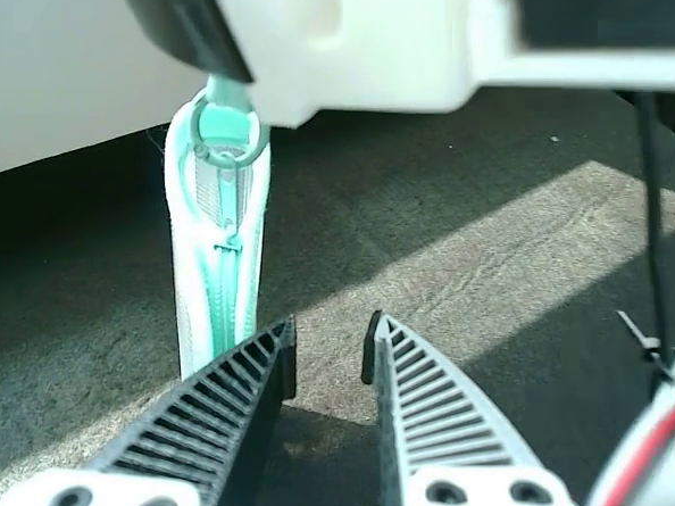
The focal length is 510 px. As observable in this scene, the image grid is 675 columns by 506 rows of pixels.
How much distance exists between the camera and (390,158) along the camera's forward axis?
51.8cm

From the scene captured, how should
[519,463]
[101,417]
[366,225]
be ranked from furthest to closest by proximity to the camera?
[366,225] > [101,417] > [519,463]

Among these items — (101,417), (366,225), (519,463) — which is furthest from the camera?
(366,225)

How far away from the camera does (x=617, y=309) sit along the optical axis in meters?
0.422

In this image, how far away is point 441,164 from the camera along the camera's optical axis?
0.520m

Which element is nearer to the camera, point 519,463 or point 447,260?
point 519,463

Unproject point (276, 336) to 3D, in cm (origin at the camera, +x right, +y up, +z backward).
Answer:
(-1.6, -2.1, -13.1)

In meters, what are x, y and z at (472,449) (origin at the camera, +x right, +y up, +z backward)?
(0.023, -0.034, -0.087)

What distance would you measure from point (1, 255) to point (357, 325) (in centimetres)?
27.7

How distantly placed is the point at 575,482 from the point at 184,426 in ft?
1.043

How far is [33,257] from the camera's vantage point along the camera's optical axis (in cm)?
39.8

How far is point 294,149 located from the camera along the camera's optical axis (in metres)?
0.513

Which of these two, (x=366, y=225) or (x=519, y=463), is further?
(x=366, y=225)

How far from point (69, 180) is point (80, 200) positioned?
2.9 centimetres

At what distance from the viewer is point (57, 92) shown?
1.377 ft

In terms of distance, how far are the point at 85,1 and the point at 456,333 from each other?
0.374 metres

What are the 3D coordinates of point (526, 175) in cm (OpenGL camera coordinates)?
(19.2, 7.8, -52.0)

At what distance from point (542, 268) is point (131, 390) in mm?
339

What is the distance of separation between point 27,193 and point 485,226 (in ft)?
1.314

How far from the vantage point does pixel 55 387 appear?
33.3 centimetres

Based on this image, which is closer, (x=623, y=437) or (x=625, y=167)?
(x=623, y=437)

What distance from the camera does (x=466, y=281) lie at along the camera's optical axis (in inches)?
16.82

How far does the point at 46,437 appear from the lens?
311 mm
